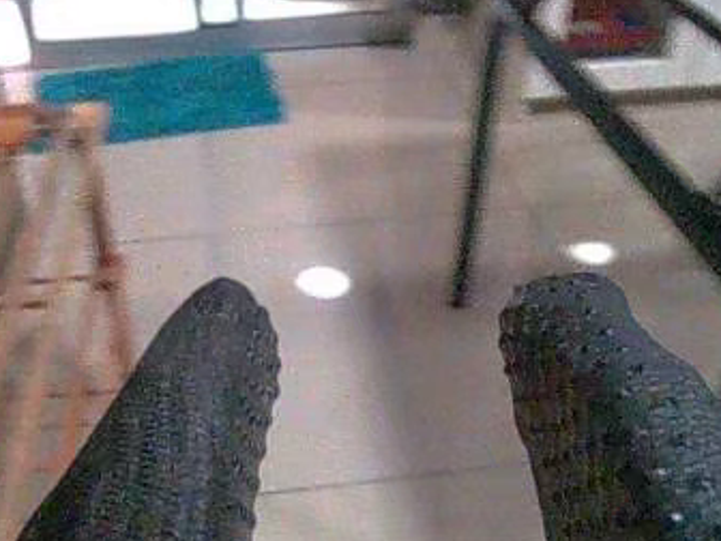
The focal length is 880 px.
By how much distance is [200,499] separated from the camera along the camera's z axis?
2.59 inches

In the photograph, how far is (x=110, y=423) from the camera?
7.2 centimetres

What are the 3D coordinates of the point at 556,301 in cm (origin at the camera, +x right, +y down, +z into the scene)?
(2.1, 0.3, 9.7)

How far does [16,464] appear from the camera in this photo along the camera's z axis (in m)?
0.514

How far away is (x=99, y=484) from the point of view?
0.213 ft

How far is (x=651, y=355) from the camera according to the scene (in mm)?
81

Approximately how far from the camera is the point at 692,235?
25.66 inches

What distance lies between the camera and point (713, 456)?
0.220 feet

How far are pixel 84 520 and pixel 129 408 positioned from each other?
0.039ft

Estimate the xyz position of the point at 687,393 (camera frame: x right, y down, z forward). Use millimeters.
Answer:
(27, 10, 75)

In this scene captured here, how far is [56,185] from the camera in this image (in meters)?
0.756

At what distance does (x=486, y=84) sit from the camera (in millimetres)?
1066

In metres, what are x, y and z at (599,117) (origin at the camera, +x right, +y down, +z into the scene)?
(0.216, -0.139, 0.798)
